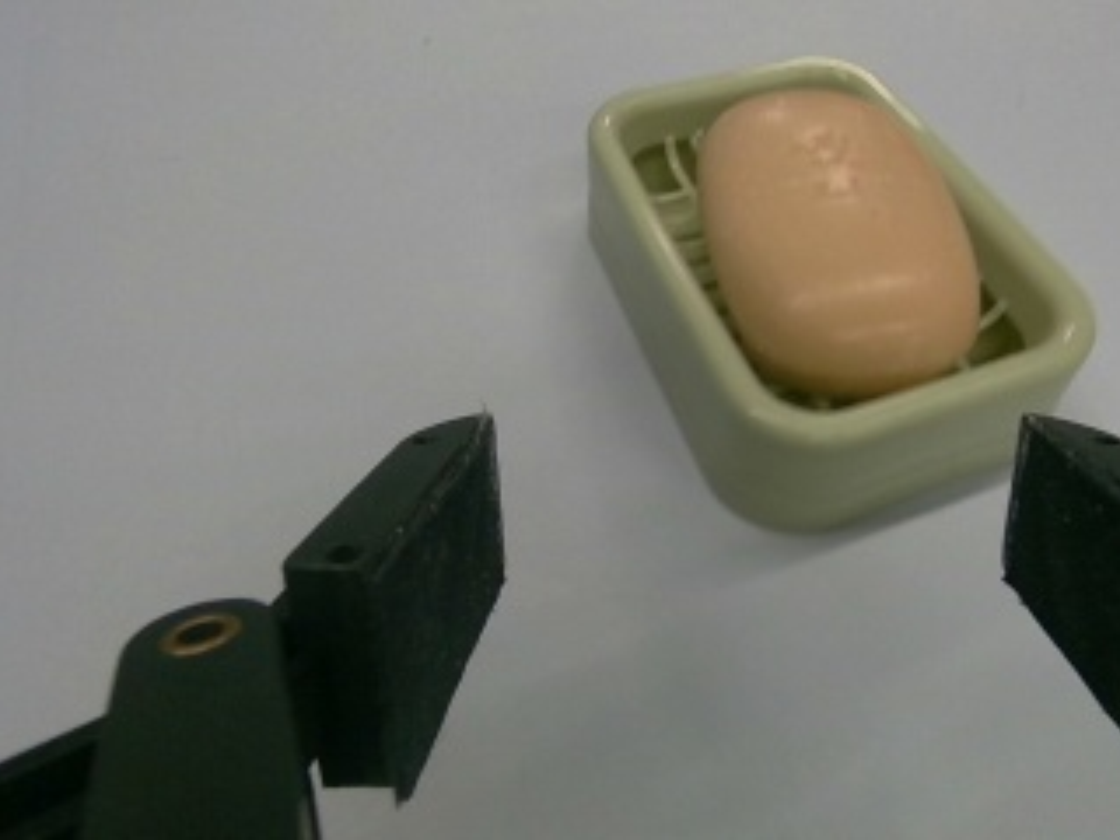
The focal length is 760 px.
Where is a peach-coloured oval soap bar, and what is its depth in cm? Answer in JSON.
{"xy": [838, 239], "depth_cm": 15.6}
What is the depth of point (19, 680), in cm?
14.5
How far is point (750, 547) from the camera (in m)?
0.16
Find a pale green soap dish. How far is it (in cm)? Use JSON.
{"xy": [806, 463], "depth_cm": 14.8}
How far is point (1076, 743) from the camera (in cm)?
14.0
